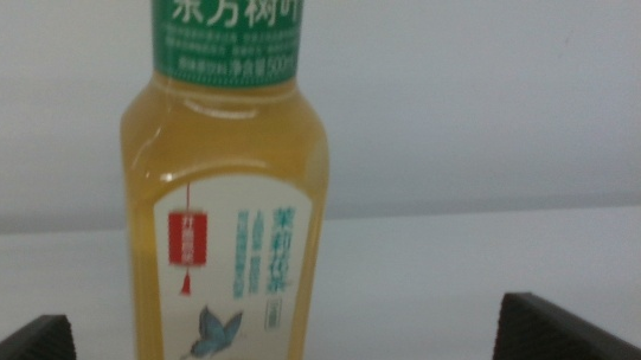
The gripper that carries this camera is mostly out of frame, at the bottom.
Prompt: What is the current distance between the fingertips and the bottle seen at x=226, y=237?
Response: 0.038 m, roughly.

